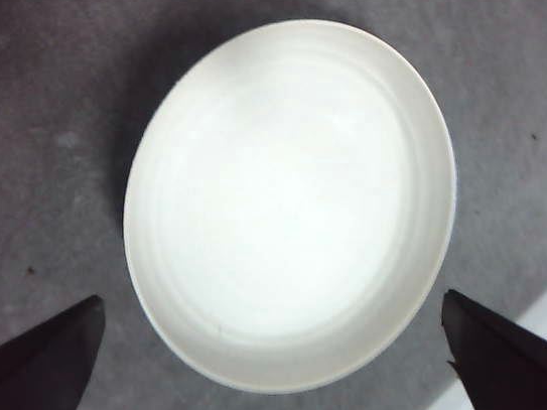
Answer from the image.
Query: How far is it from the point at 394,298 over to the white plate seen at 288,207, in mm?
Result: 96mm
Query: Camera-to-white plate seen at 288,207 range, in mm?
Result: 272mm
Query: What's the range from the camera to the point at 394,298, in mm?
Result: 300mm
